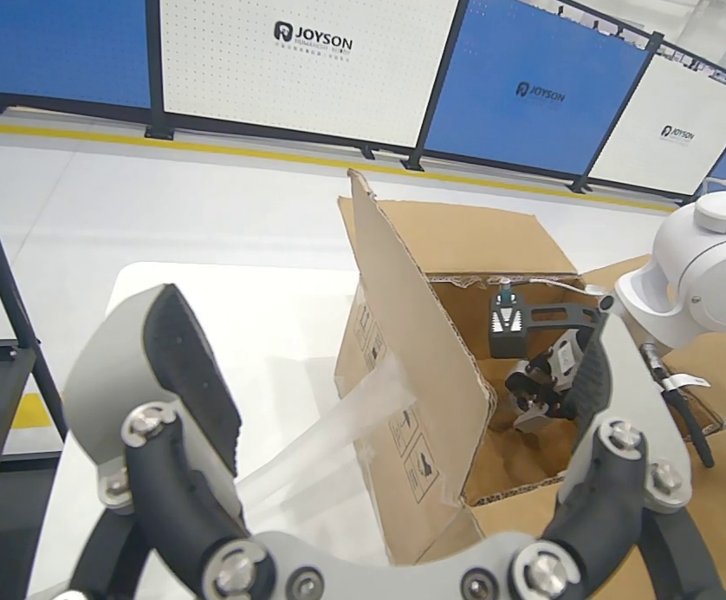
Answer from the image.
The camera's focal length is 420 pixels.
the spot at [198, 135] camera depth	2.3 m
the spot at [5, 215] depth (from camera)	1.5 m
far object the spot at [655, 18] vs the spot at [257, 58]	the spot at [655, 18]
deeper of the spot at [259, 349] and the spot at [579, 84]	the spot at [579, 84]
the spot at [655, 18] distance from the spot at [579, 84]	2.4 m
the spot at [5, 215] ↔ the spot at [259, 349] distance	1.6 m
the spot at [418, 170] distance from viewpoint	2.6 m
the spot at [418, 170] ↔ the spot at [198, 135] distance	1.3 m
